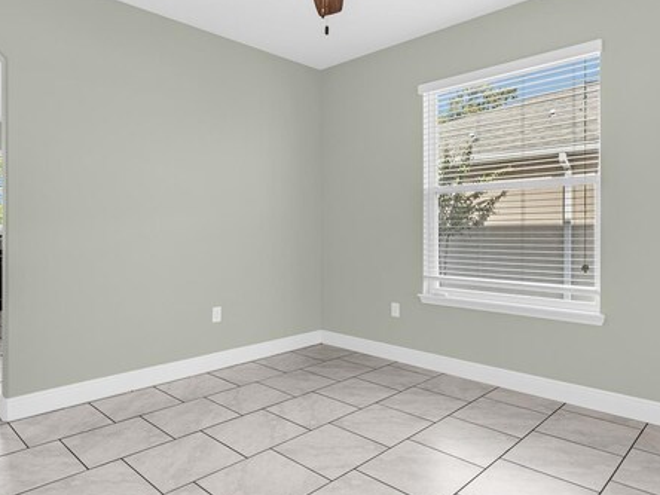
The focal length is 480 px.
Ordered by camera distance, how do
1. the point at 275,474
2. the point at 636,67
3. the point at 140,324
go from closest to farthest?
1. the point at 275,474
2. the point at 636,67
3. the point at 140,324

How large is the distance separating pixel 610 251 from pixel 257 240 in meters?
2.68

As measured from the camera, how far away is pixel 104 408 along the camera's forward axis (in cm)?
308

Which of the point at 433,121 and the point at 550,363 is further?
the point at 433,121

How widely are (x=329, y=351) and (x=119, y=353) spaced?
1882 mm

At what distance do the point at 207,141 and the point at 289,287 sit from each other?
1.53 meters

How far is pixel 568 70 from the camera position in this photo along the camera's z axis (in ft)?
10.5

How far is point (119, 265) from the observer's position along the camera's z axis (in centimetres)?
334

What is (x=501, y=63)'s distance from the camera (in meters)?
3.46

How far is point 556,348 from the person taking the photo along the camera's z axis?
10.7 feet

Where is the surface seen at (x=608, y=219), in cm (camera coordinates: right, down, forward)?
(172, -18, 303)

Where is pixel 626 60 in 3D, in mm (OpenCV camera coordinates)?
(1776, -1126, 2925)

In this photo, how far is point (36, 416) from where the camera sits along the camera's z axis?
2901mm

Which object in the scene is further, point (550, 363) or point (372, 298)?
point (372, 298)

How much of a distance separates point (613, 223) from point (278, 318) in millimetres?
2760

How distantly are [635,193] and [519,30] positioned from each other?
137cm

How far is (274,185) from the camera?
4383 millimetres

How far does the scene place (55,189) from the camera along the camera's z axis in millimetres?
3005

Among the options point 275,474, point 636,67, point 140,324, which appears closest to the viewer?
point 275,474

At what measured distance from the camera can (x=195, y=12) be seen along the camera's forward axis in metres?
3.47

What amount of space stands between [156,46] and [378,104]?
1.89m

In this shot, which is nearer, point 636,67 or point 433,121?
point 636,67

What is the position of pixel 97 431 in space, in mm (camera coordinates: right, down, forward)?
(-1316, 1040, 2708)
